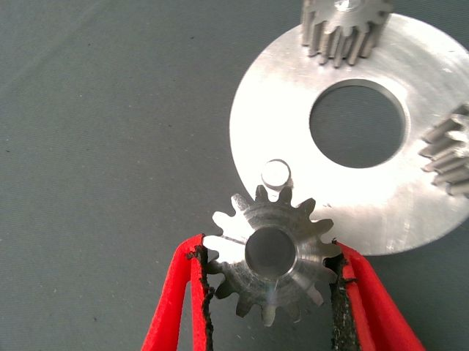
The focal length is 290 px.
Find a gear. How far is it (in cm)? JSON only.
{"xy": [272, 251], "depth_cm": 8.1}
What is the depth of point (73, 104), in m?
0.181
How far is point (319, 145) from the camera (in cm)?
15.4
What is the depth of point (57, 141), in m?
0.178
